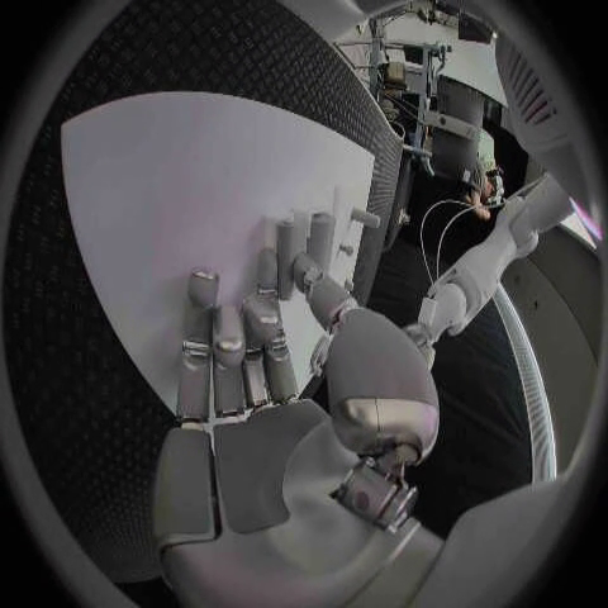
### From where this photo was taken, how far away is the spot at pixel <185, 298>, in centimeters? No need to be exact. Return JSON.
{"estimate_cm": 9}

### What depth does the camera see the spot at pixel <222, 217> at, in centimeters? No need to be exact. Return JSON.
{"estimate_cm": 10}

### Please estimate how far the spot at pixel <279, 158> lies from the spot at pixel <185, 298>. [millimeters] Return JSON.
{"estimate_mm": 104}

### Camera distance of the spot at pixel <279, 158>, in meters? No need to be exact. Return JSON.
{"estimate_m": 0.11}

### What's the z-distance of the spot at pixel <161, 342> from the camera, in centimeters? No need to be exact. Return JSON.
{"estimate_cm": 9}

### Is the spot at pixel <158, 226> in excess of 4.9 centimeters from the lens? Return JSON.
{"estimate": true}

